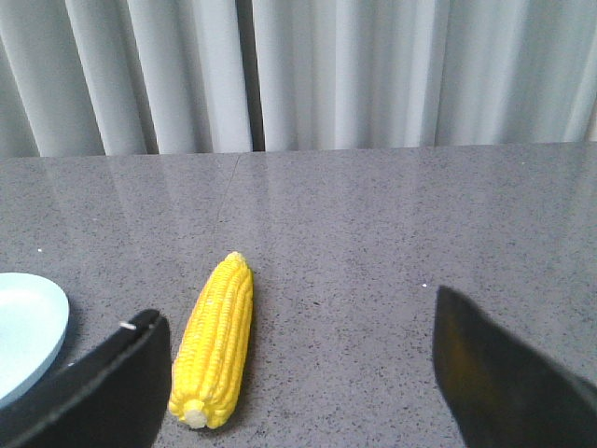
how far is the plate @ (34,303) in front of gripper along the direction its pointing 11.0 in ahead.
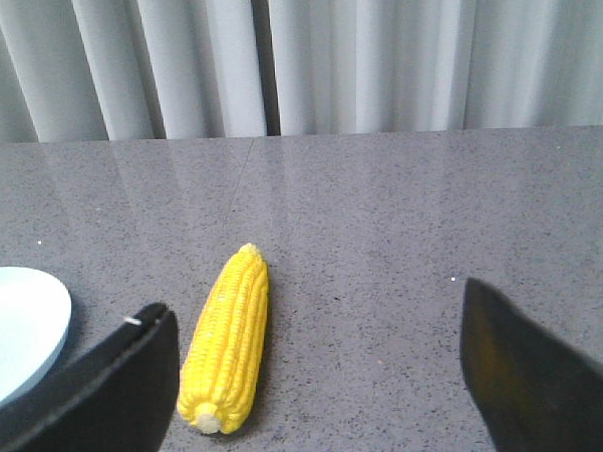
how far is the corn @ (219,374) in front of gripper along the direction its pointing 6.1 in ahead.
